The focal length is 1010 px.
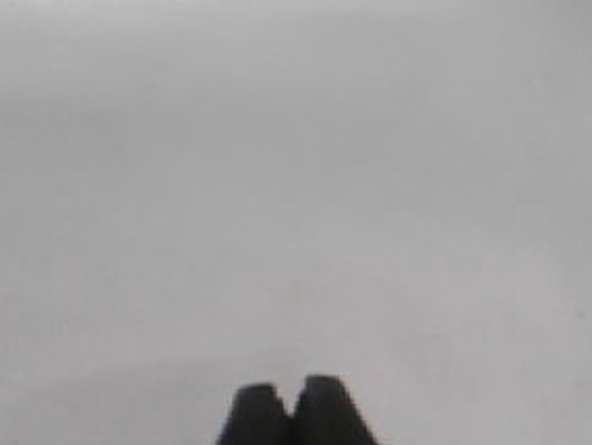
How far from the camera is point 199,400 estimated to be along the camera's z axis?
0.154 metres

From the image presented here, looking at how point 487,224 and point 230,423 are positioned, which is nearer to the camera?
point 230,423

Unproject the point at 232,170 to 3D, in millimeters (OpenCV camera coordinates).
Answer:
(-10, -8, 159)

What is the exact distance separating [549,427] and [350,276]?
3.6 cm

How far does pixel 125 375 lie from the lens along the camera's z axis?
0.154 m

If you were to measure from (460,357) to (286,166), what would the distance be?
4.0 centimetres

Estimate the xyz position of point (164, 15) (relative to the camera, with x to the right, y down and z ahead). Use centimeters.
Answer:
(-2.1, -3.3, 16.2)

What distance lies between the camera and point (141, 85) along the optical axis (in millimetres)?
160

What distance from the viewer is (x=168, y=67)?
0.527 feet

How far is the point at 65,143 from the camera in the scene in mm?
158

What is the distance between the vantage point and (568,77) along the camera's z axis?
0.526 feet

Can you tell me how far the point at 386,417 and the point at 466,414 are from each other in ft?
0.039

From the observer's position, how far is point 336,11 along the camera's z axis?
163 mm

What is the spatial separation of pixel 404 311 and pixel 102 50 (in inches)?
2.47

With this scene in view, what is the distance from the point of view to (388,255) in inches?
6.16

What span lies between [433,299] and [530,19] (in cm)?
4.8

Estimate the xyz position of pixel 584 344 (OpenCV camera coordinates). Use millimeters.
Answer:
(43, 18, 152)

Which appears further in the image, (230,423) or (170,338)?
(170,338)

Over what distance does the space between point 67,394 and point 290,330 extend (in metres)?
0.035

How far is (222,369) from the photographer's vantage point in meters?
0.155

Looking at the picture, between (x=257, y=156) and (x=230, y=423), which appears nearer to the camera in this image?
(x=230, y=423)
